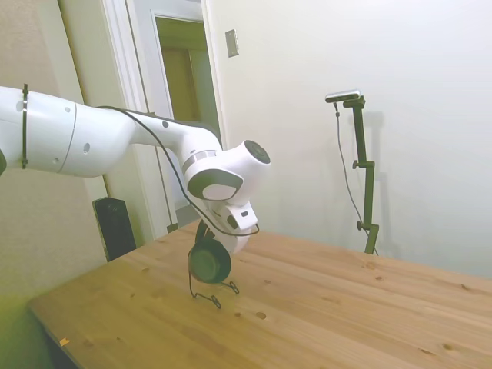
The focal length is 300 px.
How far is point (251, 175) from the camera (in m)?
0.618
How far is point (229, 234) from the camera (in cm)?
71.9
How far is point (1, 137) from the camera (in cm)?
36.8
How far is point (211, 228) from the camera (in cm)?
76.7
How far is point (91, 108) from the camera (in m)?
0.450
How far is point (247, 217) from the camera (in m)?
0.697
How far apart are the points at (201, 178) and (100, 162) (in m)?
0.180
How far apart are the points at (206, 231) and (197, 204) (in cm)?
7.4
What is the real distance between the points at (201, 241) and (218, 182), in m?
0.286
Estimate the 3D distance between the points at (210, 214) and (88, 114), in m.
0.382
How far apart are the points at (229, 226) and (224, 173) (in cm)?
16.3
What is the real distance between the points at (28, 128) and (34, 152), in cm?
3.2
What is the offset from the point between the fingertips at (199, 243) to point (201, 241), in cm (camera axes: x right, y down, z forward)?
0.8, -0.9, -2.4
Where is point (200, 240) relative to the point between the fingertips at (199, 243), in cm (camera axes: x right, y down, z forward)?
0.6, -1.3, -2.4
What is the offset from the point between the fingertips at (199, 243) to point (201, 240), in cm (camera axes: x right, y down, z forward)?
0.8, -1.3, -2.6
